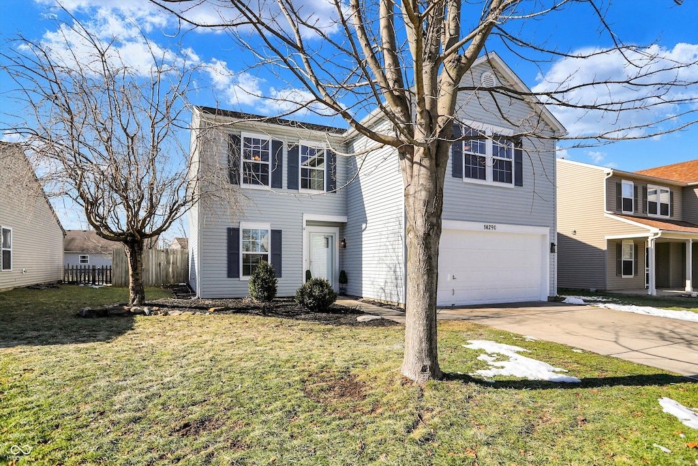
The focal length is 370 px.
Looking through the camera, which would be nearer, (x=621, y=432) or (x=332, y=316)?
(x=621, y=432)

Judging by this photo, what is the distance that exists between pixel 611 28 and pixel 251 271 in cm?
1011

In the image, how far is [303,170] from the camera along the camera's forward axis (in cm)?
1241

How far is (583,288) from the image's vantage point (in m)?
16.9

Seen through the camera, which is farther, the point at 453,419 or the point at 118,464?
the point at 453,419

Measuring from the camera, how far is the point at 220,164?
10.2 m

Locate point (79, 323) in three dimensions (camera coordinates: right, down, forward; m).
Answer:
(-5.35, 1.79, 7.42)

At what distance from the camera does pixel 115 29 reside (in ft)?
26.2

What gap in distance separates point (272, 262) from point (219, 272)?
161 cm

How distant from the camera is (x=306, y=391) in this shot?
3938 mm

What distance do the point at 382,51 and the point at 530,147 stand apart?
31.2 feet

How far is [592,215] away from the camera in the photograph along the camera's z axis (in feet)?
54.9

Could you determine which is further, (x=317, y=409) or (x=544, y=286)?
(x=544, y=286)

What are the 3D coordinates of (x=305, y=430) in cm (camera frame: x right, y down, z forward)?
(-37, 166, 315)

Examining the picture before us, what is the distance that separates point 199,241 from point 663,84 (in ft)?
34.8

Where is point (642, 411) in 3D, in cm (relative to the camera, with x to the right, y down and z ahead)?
(279, 169, 356)

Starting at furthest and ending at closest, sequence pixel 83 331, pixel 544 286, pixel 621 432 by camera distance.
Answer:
pixel 544 286 > pixel 83 331 > pixel 621 432

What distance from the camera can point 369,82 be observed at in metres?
3.80

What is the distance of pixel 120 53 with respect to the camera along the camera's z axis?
333 inches

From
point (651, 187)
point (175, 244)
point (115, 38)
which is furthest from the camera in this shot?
point (175, 244)

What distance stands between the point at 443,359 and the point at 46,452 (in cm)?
414

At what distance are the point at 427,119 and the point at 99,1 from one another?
5789 millimetres

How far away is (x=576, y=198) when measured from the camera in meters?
17.5
